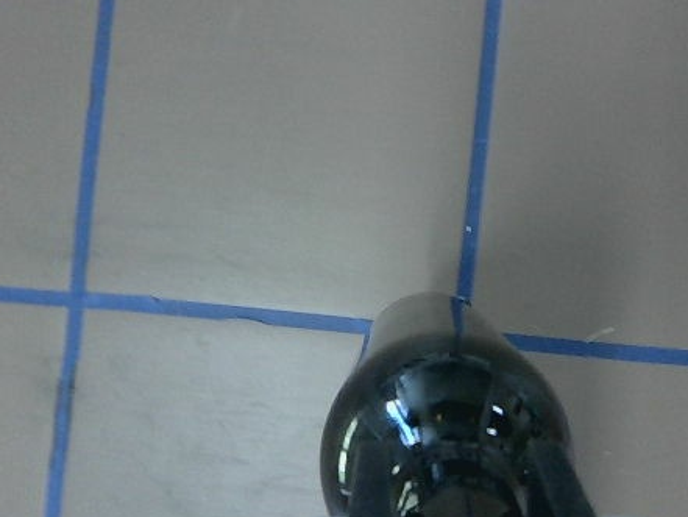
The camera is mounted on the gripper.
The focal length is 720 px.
**Could you estimate how far the point at (172, 477) is from the camera?**
around 47.1cm

**what depth is the point at (315, 239) at**
around 45.2cm

**Depth to the point at (512, 136), please.**
around 43.5cm

